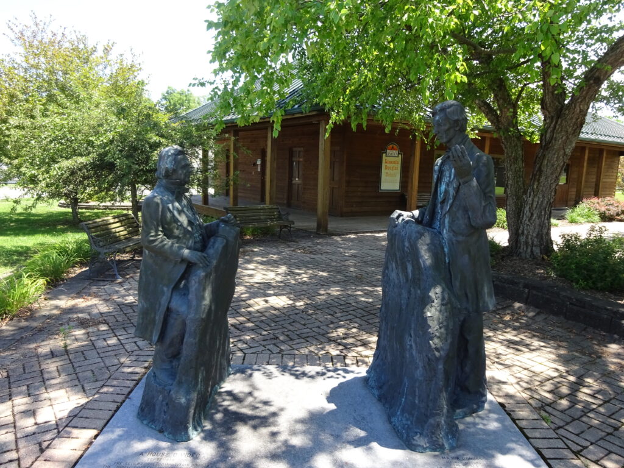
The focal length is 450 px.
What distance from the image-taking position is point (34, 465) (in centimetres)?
279

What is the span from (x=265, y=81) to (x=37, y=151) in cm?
640

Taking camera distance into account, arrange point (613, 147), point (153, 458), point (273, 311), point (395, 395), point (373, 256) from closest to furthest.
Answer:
1. point (153, 458)
2. point (395, 395)
3. point (273, 311)
4. point (373, 256)
5. point (613, 147)

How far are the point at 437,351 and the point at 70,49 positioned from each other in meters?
19.6

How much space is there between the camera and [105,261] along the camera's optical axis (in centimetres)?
783

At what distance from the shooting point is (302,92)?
10.8 metres

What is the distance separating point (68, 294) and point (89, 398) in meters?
3.37

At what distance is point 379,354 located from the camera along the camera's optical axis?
11.9ft

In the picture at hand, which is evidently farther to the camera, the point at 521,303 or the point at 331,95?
the point at 331,95

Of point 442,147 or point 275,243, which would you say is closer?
point 275,243

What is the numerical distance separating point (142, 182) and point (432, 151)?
35.0 feet

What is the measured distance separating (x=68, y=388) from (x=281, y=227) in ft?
25.9

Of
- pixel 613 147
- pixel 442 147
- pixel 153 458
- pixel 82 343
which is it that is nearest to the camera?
pixel 153 458

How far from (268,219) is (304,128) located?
621cm

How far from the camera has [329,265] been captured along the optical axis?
8.70 metres

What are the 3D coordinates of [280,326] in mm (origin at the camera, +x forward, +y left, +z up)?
(5391, 386, -1114)

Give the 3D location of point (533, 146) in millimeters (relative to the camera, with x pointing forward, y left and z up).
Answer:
(19500, -9665, 3815)

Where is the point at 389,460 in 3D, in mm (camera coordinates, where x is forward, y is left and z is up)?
(2787, -485, -1412)

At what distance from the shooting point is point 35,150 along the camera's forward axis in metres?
9.95

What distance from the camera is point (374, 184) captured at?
52.0 ft

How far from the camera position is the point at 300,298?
21.5ft

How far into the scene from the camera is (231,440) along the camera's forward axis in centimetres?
297

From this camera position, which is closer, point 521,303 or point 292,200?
point 521,303
